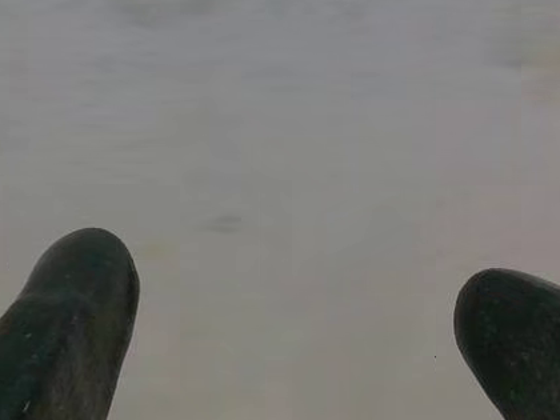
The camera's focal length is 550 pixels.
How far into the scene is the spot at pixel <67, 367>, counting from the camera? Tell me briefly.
Depth: 6.7 cm.
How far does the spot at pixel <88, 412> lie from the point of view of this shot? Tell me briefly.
Its depth is about 7.5 cm.
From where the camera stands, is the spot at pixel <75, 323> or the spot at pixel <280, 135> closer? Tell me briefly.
The spot at pixel <75, 323>, it seems.
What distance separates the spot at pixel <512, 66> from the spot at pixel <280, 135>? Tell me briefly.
Straight line: 18.3 cm.
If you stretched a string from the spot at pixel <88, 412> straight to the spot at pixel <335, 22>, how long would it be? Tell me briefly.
My estimate is 33.3 cm.
